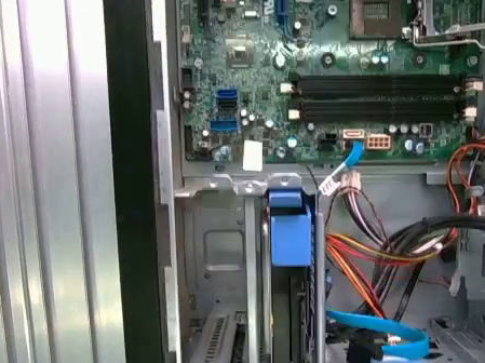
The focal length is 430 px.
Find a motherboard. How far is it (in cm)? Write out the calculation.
Position in the image: (300, 62)
Opposite edges: (182, 65), (480, 65)
Span in pixels = 480 - 182 = 298 px
True span ≈ 24.4 cm
Distance = focal length * true span / span in pixels = 430 * 24.4 / 298 = 35.2 cm
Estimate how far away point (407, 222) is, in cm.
37.8
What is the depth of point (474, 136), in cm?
34.4
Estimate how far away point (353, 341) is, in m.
0.19
